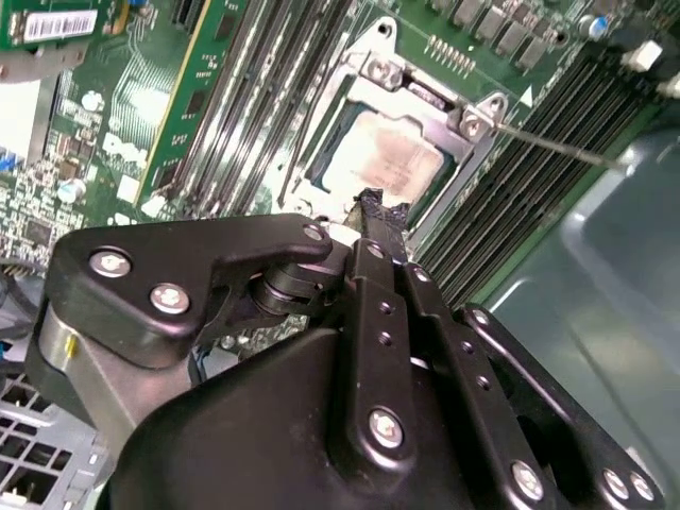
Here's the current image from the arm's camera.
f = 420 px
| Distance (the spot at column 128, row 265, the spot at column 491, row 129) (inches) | 6 |
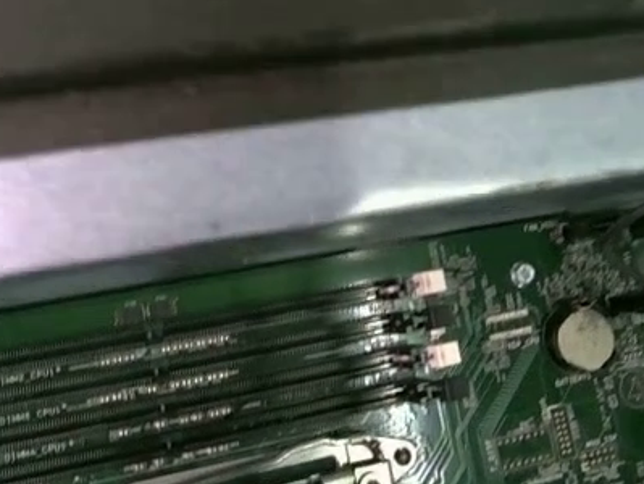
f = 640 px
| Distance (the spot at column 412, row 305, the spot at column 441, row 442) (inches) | 2 |
